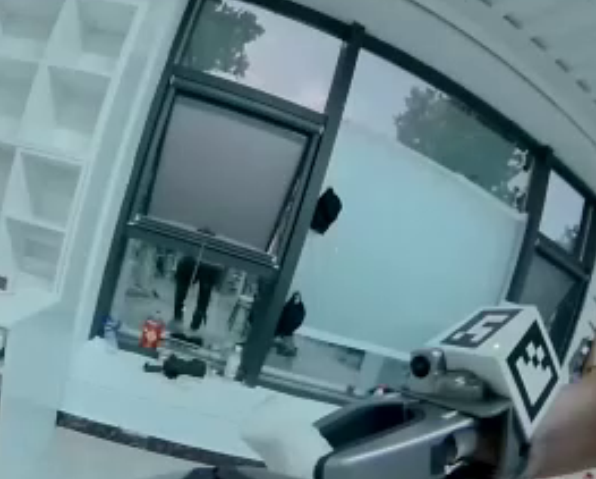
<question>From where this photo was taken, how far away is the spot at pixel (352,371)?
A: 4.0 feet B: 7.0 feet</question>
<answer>B: 7.0 feet</answer>
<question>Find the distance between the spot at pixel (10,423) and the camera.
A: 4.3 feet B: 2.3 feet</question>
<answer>B: 2.3 feet</answer>
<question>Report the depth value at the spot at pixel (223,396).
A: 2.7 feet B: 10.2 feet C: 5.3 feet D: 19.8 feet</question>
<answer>C: 5.3 feet</answer>
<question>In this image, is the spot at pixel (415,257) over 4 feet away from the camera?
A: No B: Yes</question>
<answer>B: Yes</answer>
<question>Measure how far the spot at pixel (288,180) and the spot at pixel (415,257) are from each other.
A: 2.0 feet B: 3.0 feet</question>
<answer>B: 3.0 feet</answer>
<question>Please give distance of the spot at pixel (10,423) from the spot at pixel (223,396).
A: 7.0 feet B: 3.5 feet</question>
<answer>B: 3.5 feet</answer>
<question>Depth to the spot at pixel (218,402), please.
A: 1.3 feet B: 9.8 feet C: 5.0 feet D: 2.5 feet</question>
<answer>C: 5.0 feet</answer>
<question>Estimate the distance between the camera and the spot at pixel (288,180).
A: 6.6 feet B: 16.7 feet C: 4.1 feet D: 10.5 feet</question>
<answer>A: 6.6 feet</answer>
